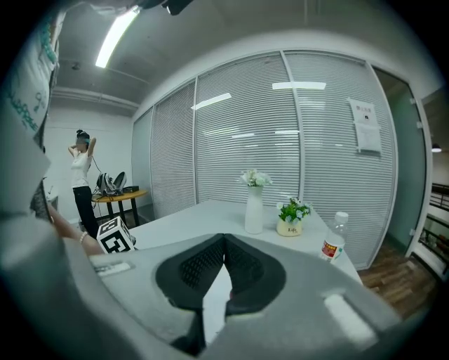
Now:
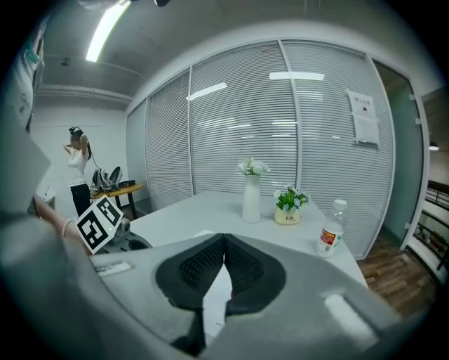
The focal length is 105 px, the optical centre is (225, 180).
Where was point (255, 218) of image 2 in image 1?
[257, 229]
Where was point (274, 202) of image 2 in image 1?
[277, 214]
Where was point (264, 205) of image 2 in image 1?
[266, 216]
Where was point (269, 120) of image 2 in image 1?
[271, 129]
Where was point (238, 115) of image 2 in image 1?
[242, 124]
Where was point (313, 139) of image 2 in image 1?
[316, 148]
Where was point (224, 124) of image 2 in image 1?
[228, 132]
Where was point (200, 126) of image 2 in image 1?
[205, 134]
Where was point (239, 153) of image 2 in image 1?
[242, 161]
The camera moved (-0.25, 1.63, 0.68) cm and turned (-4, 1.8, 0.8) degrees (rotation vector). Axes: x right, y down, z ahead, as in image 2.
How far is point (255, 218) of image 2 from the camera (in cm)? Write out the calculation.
In image 1: (257, 229)
Lens distortion: small
Without the rotation = (257, 229) rotated by (4, -1.8, -0.8) degrees = (253, 220)
Parallax in x = 253 - 255 = -2 px, too small to triangulate
Estimated depth ≈ 49.2 cm
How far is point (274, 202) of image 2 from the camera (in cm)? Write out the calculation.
In image 1: (277, 214)
Lens distortion: small
Without the rotation = (277, 214) rotated by (4, -1.8, -0.8) degrees = (272, 205)
Parallax in y = 205 - 202 = 3 px, too small to triangulate
Estimated depth ≈ 74.6 cm
